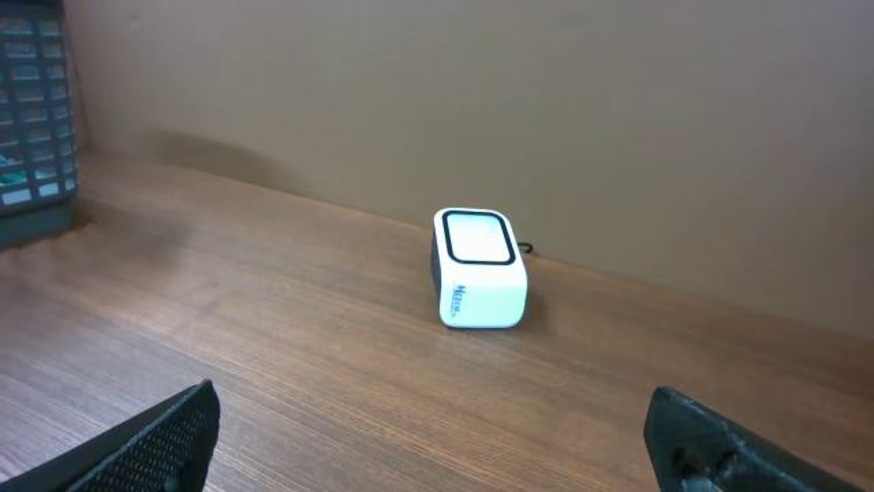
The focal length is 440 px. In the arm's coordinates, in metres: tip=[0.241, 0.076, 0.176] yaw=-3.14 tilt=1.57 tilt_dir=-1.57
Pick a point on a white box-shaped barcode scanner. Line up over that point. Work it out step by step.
White box-shaped barcode scanner: pixel (478, 267)
Where the gripper would land: below the image
Gap right in the image ~ 0.059 m
Gap up in the image ~ 0.327 m
Image right, in the arm's axes = (cos(yaw), sin(yaw)) = (cos(-3.14), sin(-3.14)) = (-1.000, -0.002)
Image up, in the arm's axes = (-sin(yaw), cos(yaw)) = (0.002, -1.000)
Move = gap right * image right + gap up * image up = 0.059 * (-1.000, -0.002) + 0.327 * (0.002, -1.000) = (-0.058, -0.327) m
Target = tip + move = (0.241, 0.076) + (-0.058, -0.327) = (0.183, -0.251) m
Length of the move = sqrt((-0.058)**2 + (-0.327)**2) = 0.332 m
Lined up to begin with (within 0.02 m)? 0.332 >= 0.02, so no
